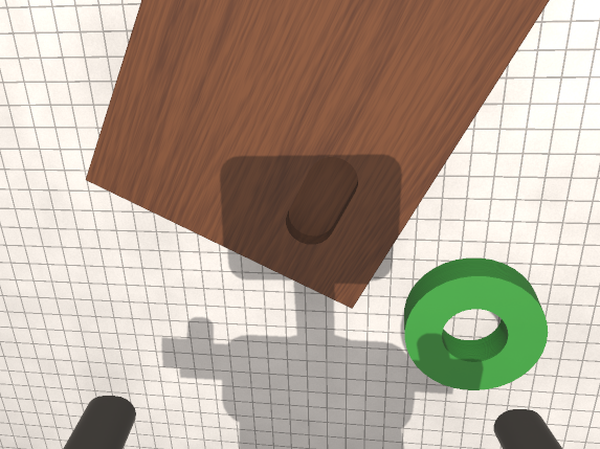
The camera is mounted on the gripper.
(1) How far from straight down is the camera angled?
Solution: About 26 degrees.
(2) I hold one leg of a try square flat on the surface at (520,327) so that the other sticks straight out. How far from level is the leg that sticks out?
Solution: About 90 degrees.
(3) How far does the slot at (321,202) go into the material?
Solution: About 1.0 centimetres.
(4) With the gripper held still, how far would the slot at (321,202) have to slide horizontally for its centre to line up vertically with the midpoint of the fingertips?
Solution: About 1.2 centimetres.
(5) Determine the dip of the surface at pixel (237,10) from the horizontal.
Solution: About 0 degrees.
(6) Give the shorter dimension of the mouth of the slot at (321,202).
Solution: About 2.3 centimetres.
